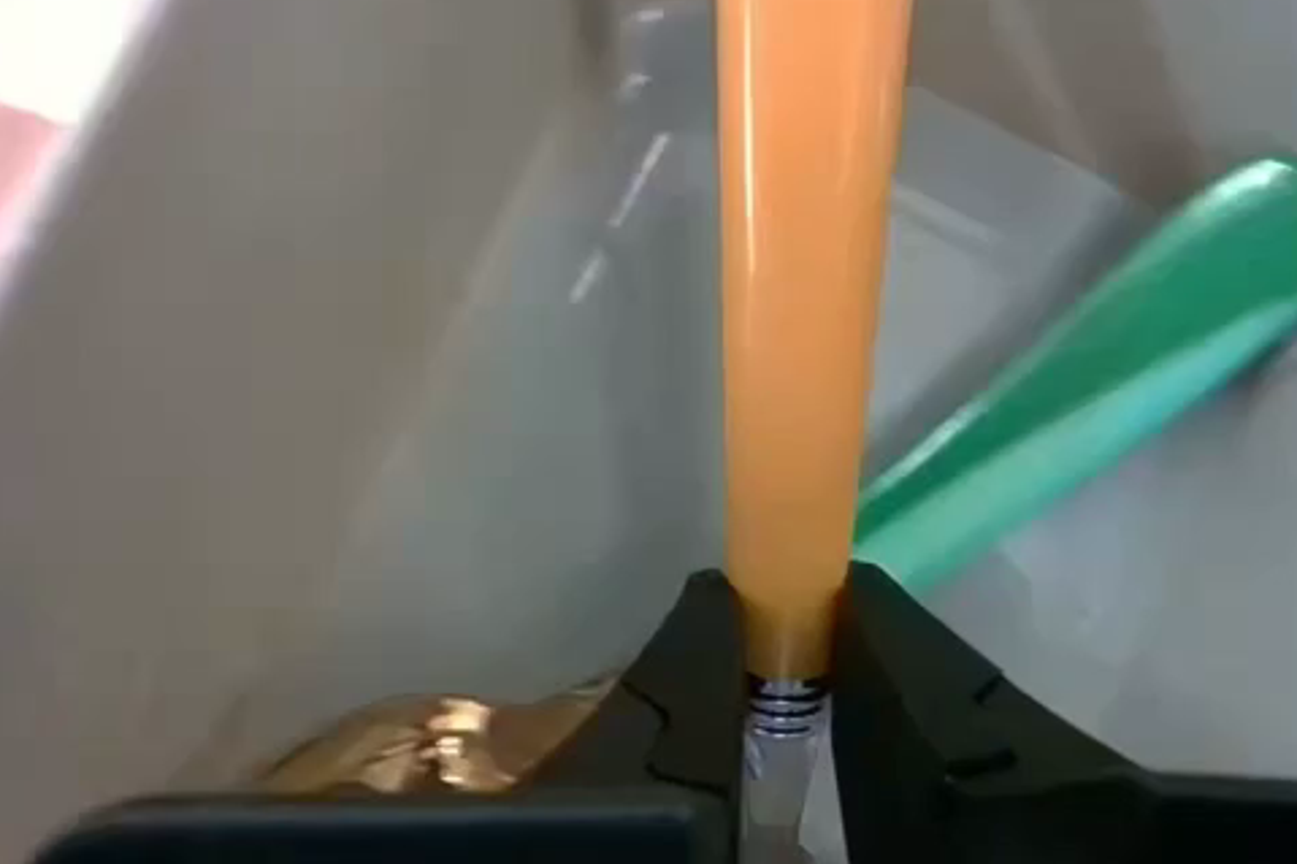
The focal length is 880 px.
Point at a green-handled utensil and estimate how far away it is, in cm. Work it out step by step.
Position in the image: (1211, 293)
Endpoints: (1056, 326), (1146, 434)
Apparent size = sqrt((1146 - 1056)**2 + (434 - 326)**2) = 141 px
Physical size ~ 2.2 cm
Depth = focal length * physical size / apparent size = 880 * 2.2 / 141 = 13.7 cm
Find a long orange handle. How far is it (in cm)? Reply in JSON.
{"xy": [808, 9], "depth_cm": 6.9}
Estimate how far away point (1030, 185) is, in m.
0.14
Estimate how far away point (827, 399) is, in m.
0.08
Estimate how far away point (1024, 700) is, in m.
0.07
